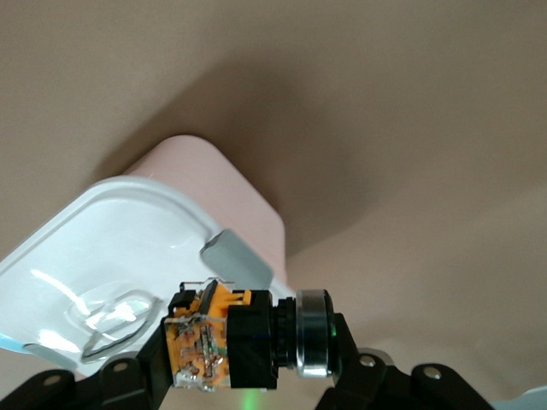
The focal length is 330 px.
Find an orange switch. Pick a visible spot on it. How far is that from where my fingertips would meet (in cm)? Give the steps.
Where the fingertips would meet: pixel (253, 326), depth: about 16.4 cm
Orange switch: pixel (198, 342), depth: about 12.8 cm
Ahead = object depth - fingertip depth = 12.8 - 16.4 = -3.6 cm
Right of the fingertips: about -1.9 cm
Down from the fingertips: about -0.7 cm
Distance = sqrt(ahead^2 + right^2 + down^2) = sqrt((-3.6)^2 + (-1.9)^2 + (-0.7)^2) = 4.1 cm
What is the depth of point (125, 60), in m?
0.329
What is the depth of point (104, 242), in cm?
26.8
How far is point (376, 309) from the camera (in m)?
0.535
